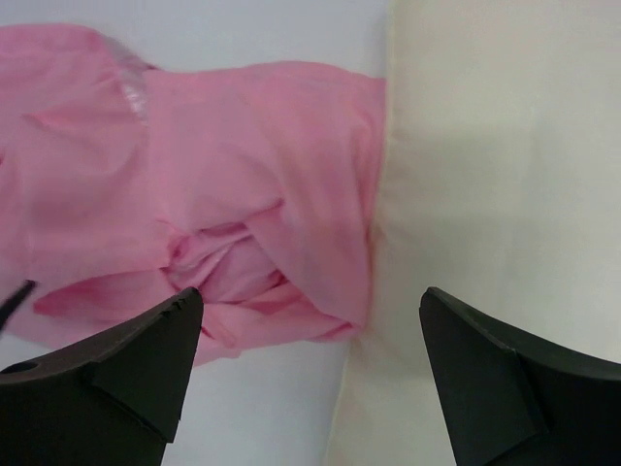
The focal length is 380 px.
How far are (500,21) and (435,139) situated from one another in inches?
3.39

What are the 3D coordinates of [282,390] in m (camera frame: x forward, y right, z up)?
(0.345, -0.029, -0.141)

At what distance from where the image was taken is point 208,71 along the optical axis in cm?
34.5

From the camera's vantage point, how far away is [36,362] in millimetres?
78

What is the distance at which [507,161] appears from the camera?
0.850 ft

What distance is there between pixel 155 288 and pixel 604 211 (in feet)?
1.17

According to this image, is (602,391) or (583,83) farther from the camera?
(583,83)

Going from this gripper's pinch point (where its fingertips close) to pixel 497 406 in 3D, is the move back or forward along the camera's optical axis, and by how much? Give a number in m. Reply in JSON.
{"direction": "back", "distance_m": 0.062}

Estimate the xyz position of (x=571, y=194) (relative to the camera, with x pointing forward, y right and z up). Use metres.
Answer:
(0.246, 0.167, 0.027)

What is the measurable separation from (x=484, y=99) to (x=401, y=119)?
0.06 metres

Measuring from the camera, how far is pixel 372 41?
0.944ft

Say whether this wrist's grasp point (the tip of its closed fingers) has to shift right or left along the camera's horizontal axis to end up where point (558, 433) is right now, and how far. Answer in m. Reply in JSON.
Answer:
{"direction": "right", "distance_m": 0.044}

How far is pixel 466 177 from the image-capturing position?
0.881 ft

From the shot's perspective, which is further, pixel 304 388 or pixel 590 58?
pixel 304 388

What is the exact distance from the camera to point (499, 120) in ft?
0.85

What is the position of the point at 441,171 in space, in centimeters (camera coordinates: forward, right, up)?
(27.1, 8.9, 4.6)

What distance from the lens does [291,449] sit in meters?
0.35

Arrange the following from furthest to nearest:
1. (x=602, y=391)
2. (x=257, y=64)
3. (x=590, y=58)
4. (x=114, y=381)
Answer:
(x=257, y=64) > (x=590, y=58) > (x=114, y=381) > (x=602, y=391)

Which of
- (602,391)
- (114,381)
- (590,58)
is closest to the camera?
(602,391)

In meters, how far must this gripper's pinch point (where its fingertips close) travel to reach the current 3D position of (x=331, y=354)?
0.19

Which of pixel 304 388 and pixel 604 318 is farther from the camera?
pixel 304 388

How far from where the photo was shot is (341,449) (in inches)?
11.70

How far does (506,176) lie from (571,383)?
22.7 cm

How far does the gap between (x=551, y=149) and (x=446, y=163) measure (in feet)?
0.22

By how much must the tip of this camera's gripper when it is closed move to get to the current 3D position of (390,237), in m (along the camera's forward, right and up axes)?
(0.124, 0.056, 0.022)

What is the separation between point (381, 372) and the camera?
28.9 centimetres

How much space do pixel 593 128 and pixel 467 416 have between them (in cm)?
22.3
